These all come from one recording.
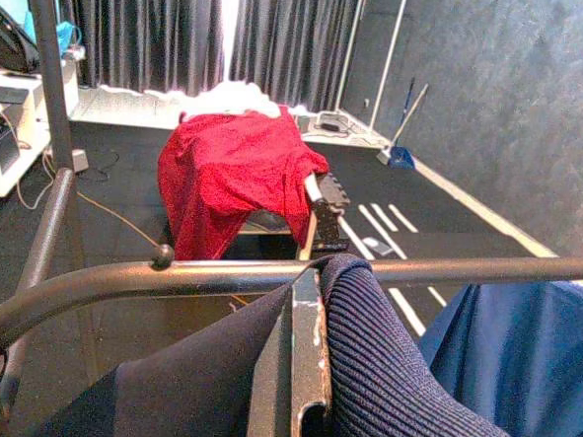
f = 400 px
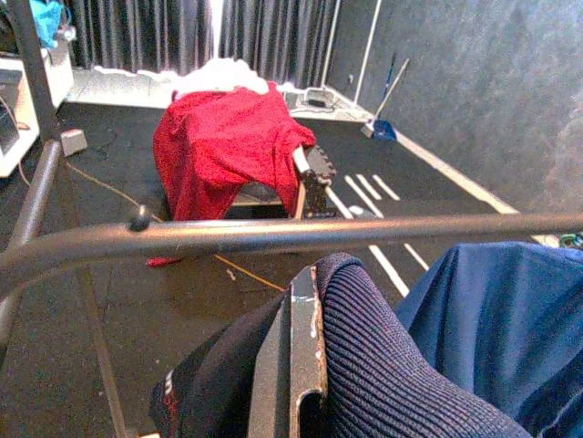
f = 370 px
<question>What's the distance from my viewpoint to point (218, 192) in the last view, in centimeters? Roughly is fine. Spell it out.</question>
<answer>one hundred nine centimetres</answer>
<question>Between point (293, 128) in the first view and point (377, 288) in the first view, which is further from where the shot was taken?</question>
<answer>point (293, 128) in the first view</answer>
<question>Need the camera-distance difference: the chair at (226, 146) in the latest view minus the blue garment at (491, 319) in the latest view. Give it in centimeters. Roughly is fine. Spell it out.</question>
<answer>sixty-five centimetres</answer>
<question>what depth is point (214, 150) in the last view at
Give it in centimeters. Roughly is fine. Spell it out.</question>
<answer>one hundred eleven centimetres</answer>
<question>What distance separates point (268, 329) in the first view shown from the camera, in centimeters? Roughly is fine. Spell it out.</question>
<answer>ten centimetres</answer>
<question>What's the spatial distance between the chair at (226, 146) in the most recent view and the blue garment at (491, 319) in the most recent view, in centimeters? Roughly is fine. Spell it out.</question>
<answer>eighty-eight centimetres</answer>
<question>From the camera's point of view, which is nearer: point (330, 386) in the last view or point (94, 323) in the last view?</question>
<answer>point (330, 386) in the last view</answer>
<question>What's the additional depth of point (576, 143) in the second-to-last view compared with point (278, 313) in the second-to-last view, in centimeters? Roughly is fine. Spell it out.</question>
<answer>one hundred sixty-nine centimetres</answer>
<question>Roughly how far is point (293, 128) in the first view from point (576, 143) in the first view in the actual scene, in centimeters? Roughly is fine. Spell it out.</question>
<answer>one hundred thirty-three centimetres</answer>
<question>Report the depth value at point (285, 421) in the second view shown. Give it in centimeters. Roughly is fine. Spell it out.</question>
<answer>six centimetres</answer>
